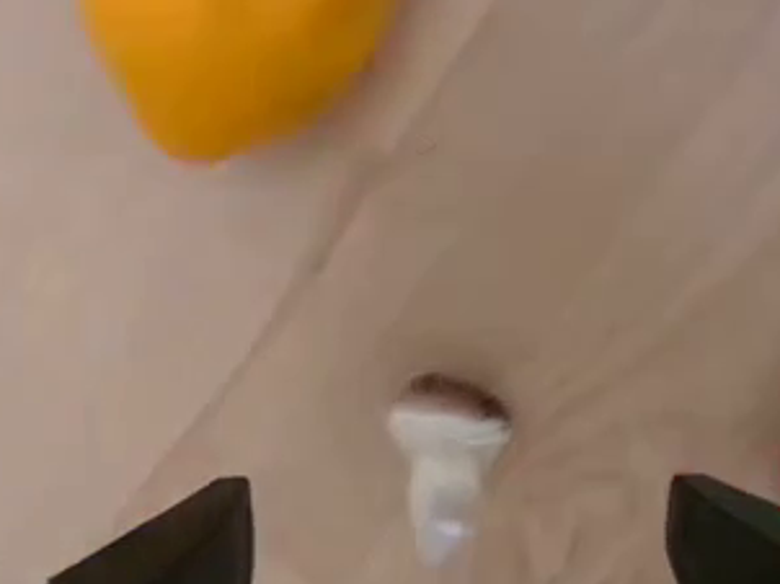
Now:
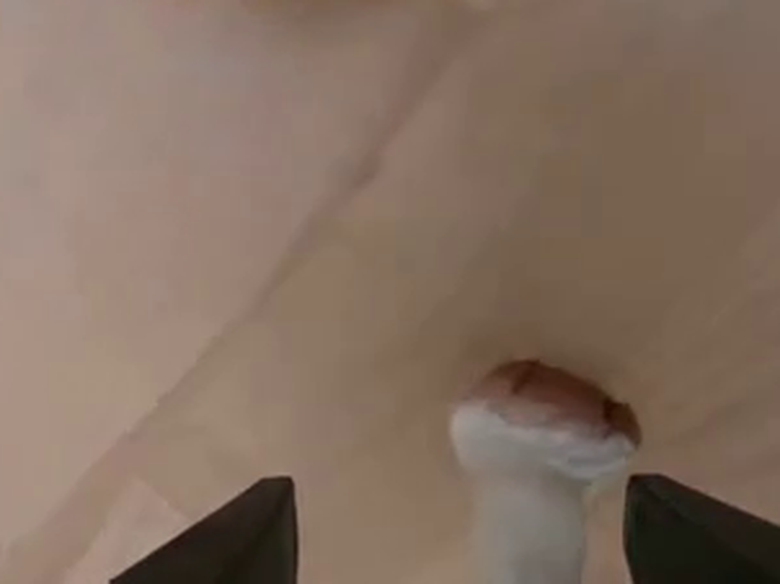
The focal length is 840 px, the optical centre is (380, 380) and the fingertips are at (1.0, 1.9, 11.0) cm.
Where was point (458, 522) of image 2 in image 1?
[400, 492]
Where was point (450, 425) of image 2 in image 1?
[388, 421]
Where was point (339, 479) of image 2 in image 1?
[316, 469]
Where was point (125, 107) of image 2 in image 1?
[158, 232]
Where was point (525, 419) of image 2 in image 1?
[429, 411]
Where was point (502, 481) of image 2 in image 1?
[422, 454]
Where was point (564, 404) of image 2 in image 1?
[452, 398]
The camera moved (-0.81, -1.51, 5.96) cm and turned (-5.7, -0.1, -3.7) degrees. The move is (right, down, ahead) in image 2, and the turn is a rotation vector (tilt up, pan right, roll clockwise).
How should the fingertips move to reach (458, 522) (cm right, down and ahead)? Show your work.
Same point in image 1: (400, 492)
Lens distortion: small
Corrected for the turn = (400, 492) rotated by (5.7, 0.1, 3.7) degrees = (397, 409)
Parallax in y = 409 - 522 = -113 px
Pixels from centre = 409 - 380 = 29 px
Depth = (focal length * move down - pixels from centre * move ahead) / parallax = (840 * (-1.51) - 29 * 5.96) / (-113) = (-1268.4 - 172.84) / (-113) = -1441.24 / (-113) = 12.8 cm
Right of the camera = (x - centre x) * depth / focal length = (458 - 380) * 12.8 / 840 = 1.2 cm
Down from the camera = (y - centre y) * depth / focal length = (522 - 380) * 12.8 / 840 = 2.2 cm
From the fingertips = (right, down, depth) - fingertips = (1.2, 2.2, 12.8) - (1.0, 1.9, 11.0) = (0.2, 0.3, 1.8) cm
Would closing now pinch that exact spot? no
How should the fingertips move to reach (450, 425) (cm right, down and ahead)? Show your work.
Same point in image 1: (388, 421)
Lens distortion: small
Corrected for the turn = (388, 421) rotated by (5.7, 0.1, 3.7) degrees = (390, 338)
Parallax in y = 338 - 425 = -87 px
Pixels from centre = 338 - 380 = -42 px
Depth = (focal length * move down - pixels from centre * move ahead) / parallax = (840 * (-1.51) - (-42) * 5.96) / (-87) = (-1268.4 - (-250.32)) / (-87) = -1018.08 / (-87) = 11.7 cm
Right of the camera = (x - centre x) * depth / focal length = (450 - 380) * 11.7 / 840 = 1.0 cm
Down from the camera = (y - centre y) * depth / focal length = (425 - 380) * 11.7 / 840 = 0.6 cm
From the fingertips = (right, down, depth) - fingertips = (1.0, 0.6, 11.7) - (1.0, 1.9, 11.0) = (0.0, -1.3, 0.7) cm
Would closing now pinch that exact spot? maybe
